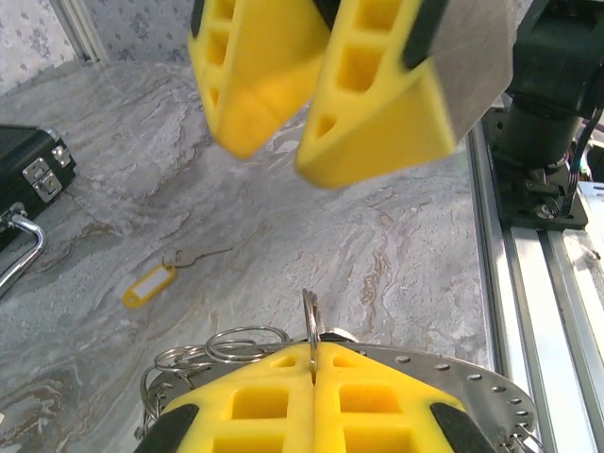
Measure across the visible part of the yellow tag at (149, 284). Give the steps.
Physical span ~ 4.8 cm
Opposite edges: (125, 305), (172, 266)
Span in pixels = sqrt((172 - 125)**2 + (305 - 266)**2) = 61 px
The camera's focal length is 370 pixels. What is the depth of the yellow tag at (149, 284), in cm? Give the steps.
Depth = focal length * physical span / span in pixels = 370 * 4.8 / 61 = 29.1 cm
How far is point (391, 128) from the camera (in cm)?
8.3
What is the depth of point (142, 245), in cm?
34.3
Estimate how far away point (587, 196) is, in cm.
34.8
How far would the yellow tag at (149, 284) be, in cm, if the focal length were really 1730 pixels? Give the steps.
Depth = focal length * physical span / span in pixels = 1730 * 4.8 / 61 = 136.1 cm
